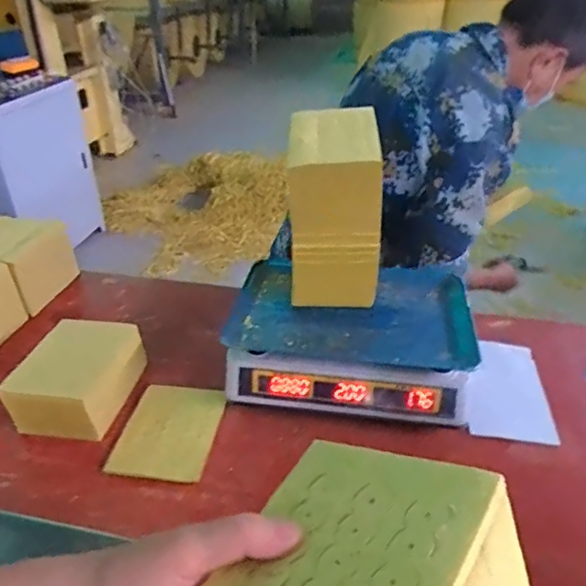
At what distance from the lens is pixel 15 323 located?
0.853 m

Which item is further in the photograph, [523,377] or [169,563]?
[523,377]

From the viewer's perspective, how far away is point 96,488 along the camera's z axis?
614mm

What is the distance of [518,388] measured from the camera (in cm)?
75.1

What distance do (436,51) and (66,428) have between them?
885mm

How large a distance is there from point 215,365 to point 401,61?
676mm

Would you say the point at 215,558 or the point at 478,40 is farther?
the point at 478,40

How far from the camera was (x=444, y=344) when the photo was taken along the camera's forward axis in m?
0.683

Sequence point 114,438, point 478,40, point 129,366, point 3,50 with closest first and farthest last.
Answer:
point 114,438, point 129,366, point 478,40, point 3,50

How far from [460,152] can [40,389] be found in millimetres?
761

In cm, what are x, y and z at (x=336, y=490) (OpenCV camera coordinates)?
(2.4, 10.7, 28.7)

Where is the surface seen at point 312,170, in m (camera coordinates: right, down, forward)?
(0.023, -0.143, 0.622)

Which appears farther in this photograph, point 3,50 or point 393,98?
point 3,50

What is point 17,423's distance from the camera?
669 millimetres

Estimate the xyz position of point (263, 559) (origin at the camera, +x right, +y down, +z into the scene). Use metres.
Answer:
(-0.015, 0.134, 0.264)

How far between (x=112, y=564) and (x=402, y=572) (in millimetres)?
144

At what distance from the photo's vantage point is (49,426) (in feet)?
2.195

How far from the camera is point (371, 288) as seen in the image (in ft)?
2.432

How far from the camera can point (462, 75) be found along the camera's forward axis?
94.6cm

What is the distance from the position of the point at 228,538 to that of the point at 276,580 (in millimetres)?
32

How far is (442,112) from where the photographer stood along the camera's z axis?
93.0 centimetres

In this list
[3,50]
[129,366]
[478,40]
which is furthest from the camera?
[3,50]

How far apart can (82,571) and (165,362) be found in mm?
569
